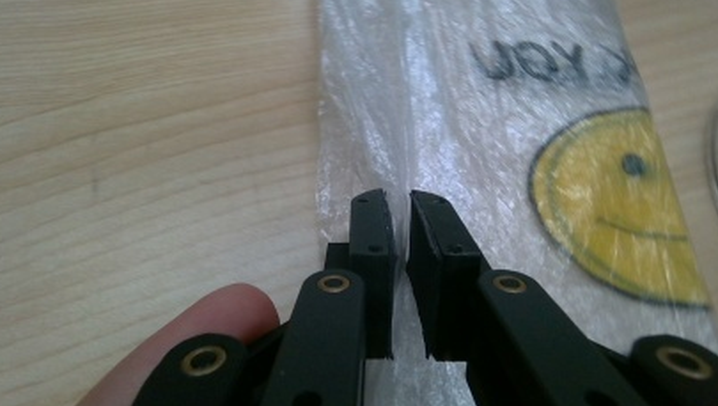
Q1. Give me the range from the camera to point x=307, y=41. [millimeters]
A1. I'd estimate 143 mm.

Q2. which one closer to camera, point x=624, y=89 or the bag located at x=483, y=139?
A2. The bag located at x=483, y=139 is the nearer one.

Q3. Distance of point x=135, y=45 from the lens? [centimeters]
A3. It's roughly 13.7 cm from the lens.

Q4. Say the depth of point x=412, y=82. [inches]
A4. Point x=412, y=82 sits about 4.7 in away.

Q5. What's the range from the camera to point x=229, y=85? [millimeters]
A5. Point x=229, y=85 sits about 133 mm away.

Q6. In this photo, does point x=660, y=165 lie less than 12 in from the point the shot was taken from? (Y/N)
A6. Y.

